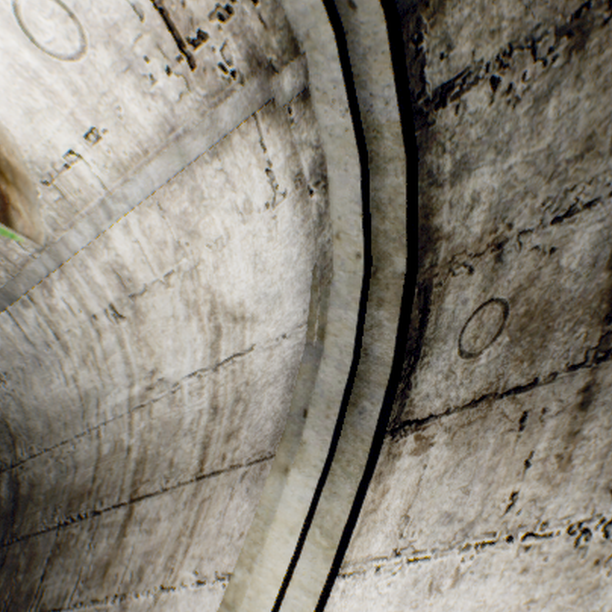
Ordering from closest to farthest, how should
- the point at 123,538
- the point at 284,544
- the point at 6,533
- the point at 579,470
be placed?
the point at 579,470
the point at 284,544
the point at 123,538
the point at 6,533

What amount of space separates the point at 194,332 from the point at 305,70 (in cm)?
71

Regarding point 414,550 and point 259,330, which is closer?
point 414,550

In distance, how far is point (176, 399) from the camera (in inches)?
56.3

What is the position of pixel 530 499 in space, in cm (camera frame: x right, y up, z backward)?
(41, -35, -81)

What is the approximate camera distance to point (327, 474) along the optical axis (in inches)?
41.3

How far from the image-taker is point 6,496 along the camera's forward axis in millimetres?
1924

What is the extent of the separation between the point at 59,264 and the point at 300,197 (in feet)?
2.28

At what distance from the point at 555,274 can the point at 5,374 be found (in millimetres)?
1712

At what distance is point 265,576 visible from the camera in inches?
40.8

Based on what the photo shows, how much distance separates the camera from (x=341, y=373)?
1055 mm

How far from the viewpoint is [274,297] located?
1.23m

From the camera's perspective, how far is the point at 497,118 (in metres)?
0.89

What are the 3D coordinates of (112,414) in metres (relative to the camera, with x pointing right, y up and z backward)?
(-0.60, -0.35, -1.57)

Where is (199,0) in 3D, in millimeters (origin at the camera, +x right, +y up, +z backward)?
(-173, 514, -954)

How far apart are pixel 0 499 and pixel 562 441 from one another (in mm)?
2064

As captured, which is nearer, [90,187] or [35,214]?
[35,214]

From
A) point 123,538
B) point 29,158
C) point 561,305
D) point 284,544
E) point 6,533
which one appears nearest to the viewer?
point 561,305

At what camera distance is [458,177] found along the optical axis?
0.95 meters

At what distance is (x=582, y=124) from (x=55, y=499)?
6.26 feet

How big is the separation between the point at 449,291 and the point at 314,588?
70cm

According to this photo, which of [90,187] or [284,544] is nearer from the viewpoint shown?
[284,544]

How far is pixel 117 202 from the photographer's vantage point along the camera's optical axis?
123 cm
